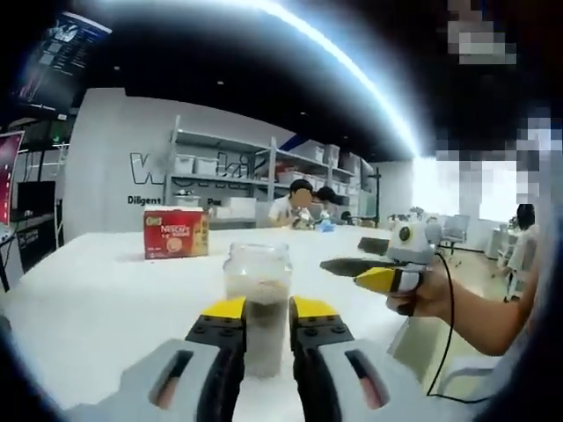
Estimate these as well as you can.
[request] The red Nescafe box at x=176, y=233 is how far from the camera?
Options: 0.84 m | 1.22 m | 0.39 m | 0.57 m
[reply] 0.57 m
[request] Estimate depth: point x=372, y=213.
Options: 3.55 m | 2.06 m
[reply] 2.06 m
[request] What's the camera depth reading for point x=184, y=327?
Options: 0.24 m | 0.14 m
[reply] 0.24 m
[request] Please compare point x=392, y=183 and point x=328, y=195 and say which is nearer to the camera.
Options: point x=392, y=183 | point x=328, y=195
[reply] point x=328, y=195
